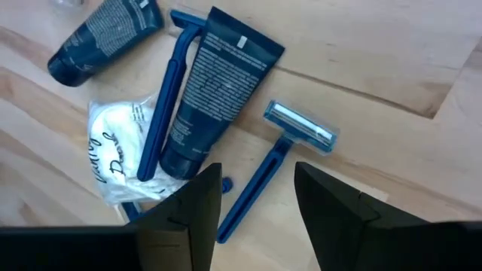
For alignment with the dark navy tube at pixel x=238, y=55, the direction of travel is left.
The straight-line distance between the gripper tips and the blue razor handle at pixel x=188, y=22 is 108 mm.
Looking through the camera, the dark navy tube at pixel x=238, y=55 is about 136 mm away.
